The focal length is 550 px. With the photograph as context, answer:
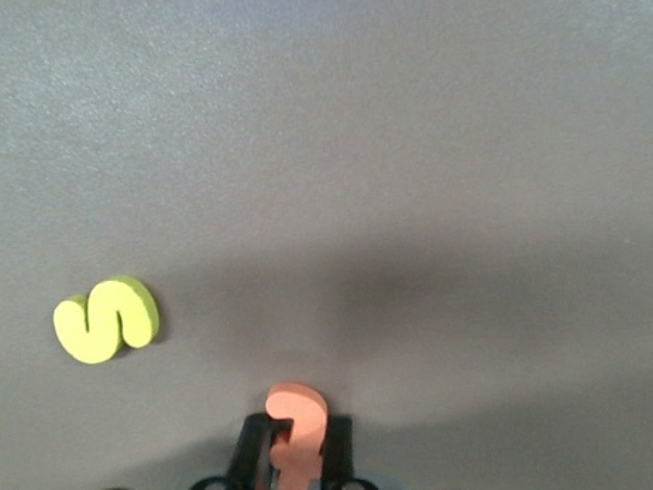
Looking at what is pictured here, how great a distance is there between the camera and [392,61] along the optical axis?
149 mm

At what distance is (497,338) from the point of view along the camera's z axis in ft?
0.519

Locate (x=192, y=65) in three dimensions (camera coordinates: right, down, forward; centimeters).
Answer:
(-3.6, -4.8, 14.6)

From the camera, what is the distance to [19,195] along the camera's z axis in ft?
0.484

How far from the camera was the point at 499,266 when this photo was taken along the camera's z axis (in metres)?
0.156

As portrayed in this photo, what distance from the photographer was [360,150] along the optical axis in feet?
0.494

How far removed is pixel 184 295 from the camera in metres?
0.152

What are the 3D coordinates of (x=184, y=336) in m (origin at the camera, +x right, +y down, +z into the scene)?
(-0.040, 0.026, 0.154)

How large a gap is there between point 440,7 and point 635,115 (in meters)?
0.063

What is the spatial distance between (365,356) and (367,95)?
0.240 feet

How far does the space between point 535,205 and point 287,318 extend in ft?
0.255

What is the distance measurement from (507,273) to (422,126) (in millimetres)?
48

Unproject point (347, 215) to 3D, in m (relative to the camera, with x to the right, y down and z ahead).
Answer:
(0.006, -0.008, 0.152)

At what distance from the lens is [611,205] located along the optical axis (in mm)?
155

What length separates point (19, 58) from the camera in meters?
0.144

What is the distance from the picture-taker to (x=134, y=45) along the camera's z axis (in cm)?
14.5

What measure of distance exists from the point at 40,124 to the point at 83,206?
0.024 meters

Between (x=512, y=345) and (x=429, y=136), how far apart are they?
6.5 centimetres
